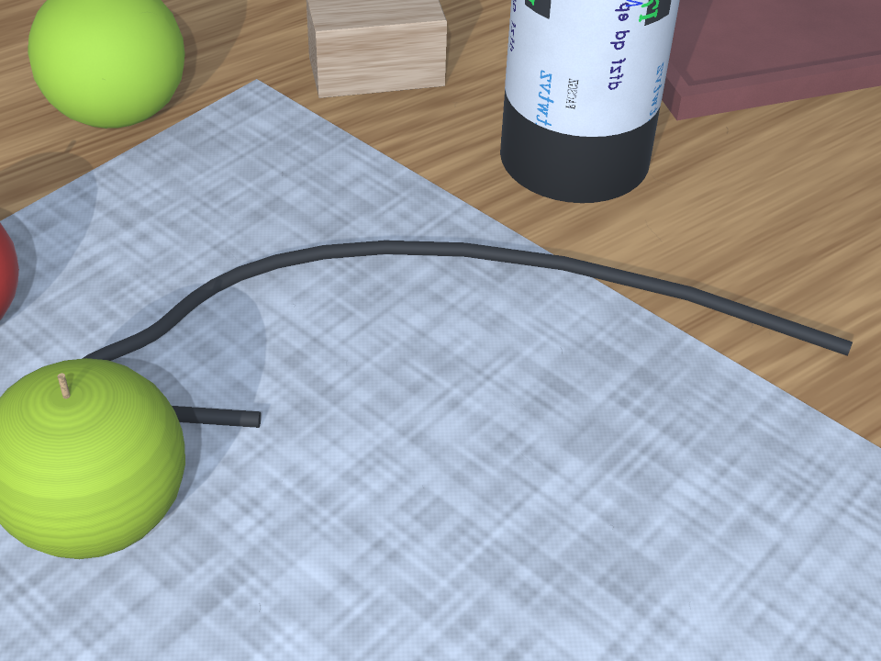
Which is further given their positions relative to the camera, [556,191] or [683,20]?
[683,20]

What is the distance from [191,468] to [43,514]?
0.264 feet

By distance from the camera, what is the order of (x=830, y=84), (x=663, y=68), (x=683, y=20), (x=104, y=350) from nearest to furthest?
1. (x=104, y=350)
2. (x=663, y=68)
3. (x=830, y=84)
4. (x=683, y=20)

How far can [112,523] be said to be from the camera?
0.440m

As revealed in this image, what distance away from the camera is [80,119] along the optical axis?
635 mm

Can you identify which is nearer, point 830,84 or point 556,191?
point 556,191

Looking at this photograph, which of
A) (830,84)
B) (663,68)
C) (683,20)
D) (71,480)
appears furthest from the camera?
(683,20)

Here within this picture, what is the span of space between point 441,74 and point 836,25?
23.7 cm

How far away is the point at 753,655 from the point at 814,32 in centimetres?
41.2

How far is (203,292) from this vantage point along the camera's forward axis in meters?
0.566

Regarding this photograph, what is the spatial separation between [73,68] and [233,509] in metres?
0.245

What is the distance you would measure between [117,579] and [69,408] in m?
0.072

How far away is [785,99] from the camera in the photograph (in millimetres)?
689

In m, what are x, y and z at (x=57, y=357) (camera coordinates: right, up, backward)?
(-0.162, -0.011, -0.544)

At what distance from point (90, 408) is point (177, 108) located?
273 mm

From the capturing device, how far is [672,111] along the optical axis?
67.9 centimetres

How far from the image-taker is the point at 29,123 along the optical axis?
0.659 m

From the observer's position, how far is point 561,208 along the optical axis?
2.043 feet

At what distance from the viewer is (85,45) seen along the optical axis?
0.607 m

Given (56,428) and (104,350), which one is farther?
(104,350)

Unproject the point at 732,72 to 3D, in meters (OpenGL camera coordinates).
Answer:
(0.160, 0.141, -0.703)

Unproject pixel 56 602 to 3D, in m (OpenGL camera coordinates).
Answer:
(-0.137, -0.097, -0.460)

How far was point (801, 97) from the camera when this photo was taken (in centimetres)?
69.2
